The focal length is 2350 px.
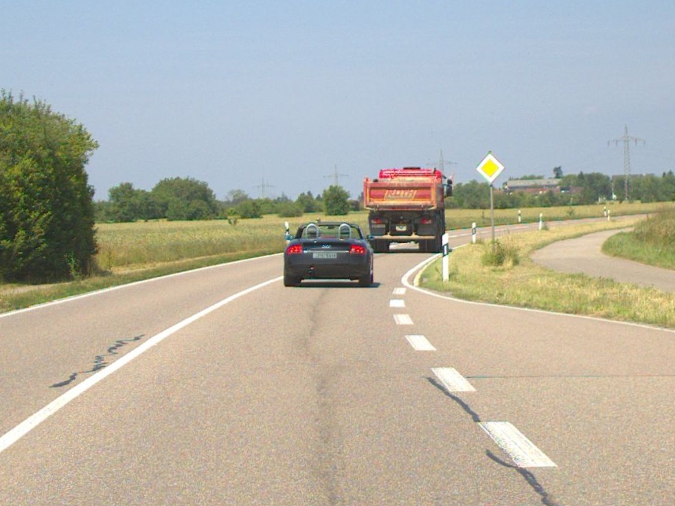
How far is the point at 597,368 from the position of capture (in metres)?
23.0

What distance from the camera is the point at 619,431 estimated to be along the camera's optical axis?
16.5m

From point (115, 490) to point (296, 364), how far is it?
11.0 m

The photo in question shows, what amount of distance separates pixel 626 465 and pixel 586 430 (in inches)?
84.5

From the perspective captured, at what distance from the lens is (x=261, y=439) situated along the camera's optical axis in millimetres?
15765

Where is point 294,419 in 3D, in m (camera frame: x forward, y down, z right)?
(17.39, 1.22, -0.32)

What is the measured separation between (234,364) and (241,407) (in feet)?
17.7

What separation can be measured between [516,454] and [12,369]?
8.56 m

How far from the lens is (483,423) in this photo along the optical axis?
680 inches

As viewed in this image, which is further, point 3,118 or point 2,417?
point 3,118

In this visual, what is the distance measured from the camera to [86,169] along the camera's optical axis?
74985 millimetres

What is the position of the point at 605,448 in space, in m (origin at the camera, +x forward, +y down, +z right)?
(15.42, 1.27, 1.75)

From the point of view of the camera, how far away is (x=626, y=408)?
18.5 m

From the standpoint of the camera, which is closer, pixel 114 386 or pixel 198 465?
pixel 198 465

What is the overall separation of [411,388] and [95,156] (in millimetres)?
56431

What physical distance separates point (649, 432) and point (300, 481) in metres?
3.95

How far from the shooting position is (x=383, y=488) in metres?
13.0

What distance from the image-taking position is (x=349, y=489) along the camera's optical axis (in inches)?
511

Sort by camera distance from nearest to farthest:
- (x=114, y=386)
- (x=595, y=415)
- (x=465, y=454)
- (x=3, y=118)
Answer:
(x=465, y=454)
(x=595, y=415)
(x=114, y=386)
(x=3, y=118)

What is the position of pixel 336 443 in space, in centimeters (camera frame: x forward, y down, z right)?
(1567, 126, -1)

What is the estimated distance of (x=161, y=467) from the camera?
1402 cm

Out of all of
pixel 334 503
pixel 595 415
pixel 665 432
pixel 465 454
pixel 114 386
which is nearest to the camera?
pixel 334 503

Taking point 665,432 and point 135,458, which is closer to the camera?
point 135,458
